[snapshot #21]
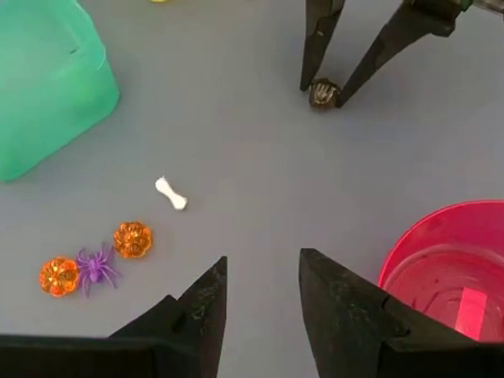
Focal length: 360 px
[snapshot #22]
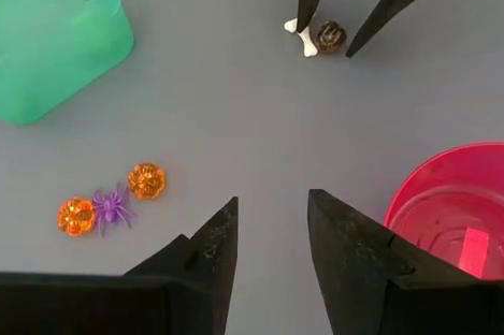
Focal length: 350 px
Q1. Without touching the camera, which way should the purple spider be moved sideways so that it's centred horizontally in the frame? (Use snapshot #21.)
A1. right

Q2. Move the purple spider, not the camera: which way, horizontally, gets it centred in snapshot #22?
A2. right

